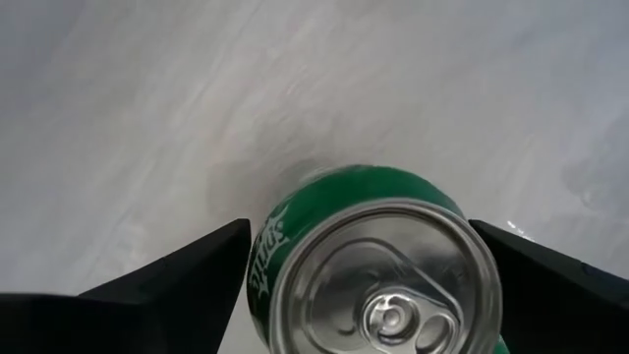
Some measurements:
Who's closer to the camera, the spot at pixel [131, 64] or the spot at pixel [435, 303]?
The spot at pixel [435, 303].
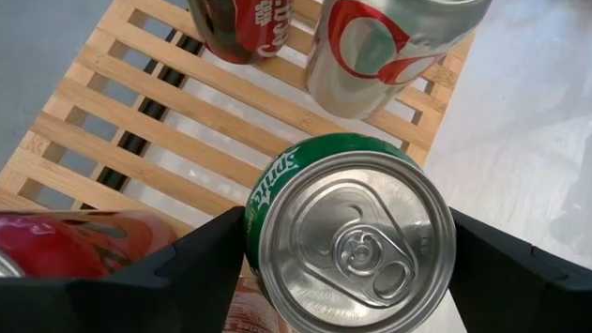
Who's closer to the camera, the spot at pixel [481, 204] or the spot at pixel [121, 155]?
The spot at pixel [121, 155].
